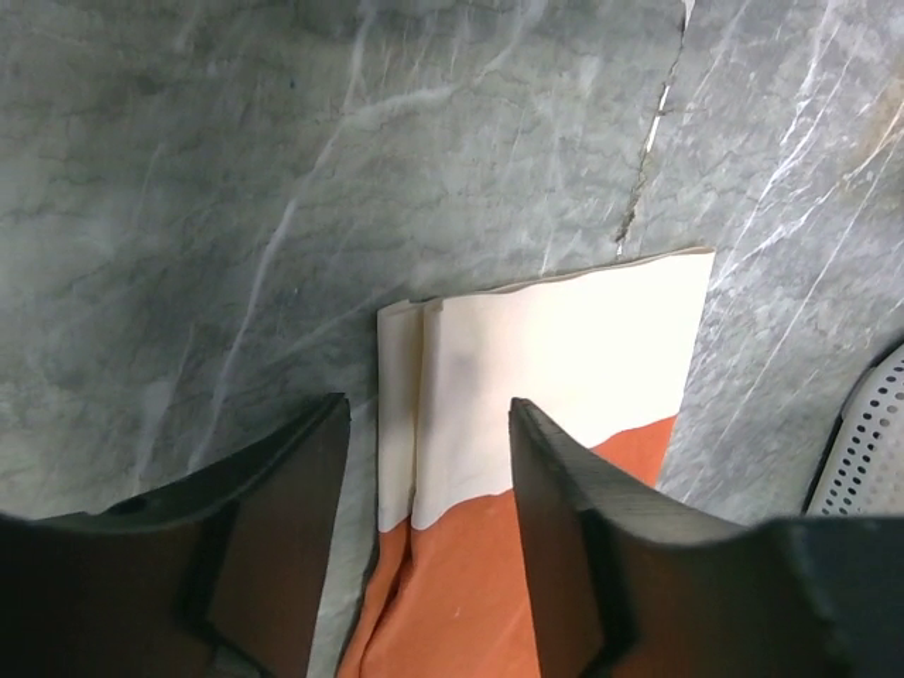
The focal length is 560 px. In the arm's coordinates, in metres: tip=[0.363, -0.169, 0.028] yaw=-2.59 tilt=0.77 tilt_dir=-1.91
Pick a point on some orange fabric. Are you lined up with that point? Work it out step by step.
Orange fabric: pixel (447, 603)
Spot straight below the gripper: (396, 384)
Offset right in the image ~ 0.018 m
Offset up in the image ~ -0.103 m
Image right, in the arm's axes = (cos(yaw), sin(yaw)) = (cos(-2.59), sin(-2.59)) = (-0.852, -0.524)
Image up, in the arm's axes = (-sin(yaw), cos(yaw)) = (0.524, -0.852)
Move = offset right * image right + offset up * image up = 0.018 * (-0.852, -0.524) + (-0.103) * (0.524, -0.852) = (-0.069, 0.078) m
New position = tip + move = (0.363, -0.169) + (-0.069, 0.078) = (0.294, -0.091) m
Distance to move = sqrt((-0.069)**2 + 0.078**2) = 0.104 m
Lined up (within 0.02 m)? 0.104 >= 0.02, so no
